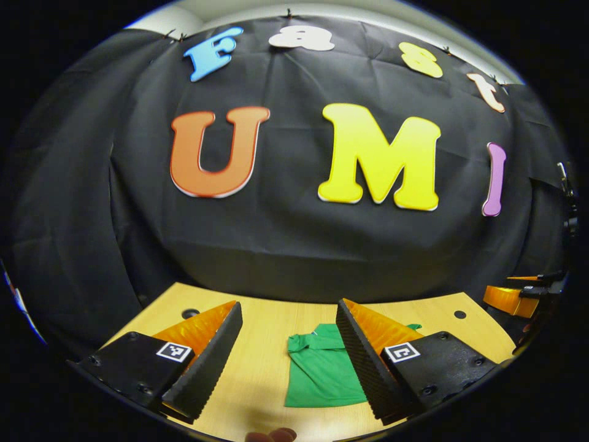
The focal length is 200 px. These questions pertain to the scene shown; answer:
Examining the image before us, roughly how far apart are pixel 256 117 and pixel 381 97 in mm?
351

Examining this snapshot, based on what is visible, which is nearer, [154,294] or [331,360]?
[331,360]

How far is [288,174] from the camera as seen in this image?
0.467 metres

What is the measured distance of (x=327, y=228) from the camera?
18.77 inches

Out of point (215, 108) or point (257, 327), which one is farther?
point (215, 108)

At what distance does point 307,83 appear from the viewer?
16.39 inches

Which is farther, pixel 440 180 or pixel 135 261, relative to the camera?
pixel 135 261

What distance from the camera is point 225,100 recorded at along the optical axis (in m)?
0.446

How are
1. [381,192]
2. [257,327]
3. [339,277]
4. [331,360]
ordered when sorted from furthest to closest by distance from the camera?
1. [339,277]
2. [381,192]
3. [257,327]
4. [331,360]

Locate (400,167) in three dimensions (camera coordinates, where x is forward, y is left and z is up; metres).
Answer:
(0.431, -0.271, 0.156)

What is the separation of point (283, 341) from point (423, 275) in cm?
45.2

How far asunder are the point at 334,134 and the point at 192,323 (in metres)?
0.490

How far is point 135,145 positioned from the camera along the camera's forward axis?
42.7 centimetres

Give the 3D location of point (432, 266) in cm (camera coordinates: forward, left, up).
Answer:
(47.3, -41.7, -15.2)

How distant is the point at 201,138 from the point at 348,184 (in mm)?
426

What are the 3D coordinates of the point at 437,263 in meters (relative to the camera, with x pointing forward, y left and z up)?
(0.469, -0.434, -0.144)

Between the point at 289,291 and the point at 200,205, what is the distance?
0.365 meters

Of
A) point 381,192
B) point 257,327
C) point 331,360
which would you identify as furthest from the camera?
point 381,192

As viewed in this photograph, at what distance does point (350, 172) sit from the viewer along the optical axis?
449 mm

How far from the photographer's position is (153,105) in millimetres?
414

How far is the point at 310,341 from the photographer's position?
35.6 centimetres

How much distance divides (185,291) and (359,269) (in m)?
0.522

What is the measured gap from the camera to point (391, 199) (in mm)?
451
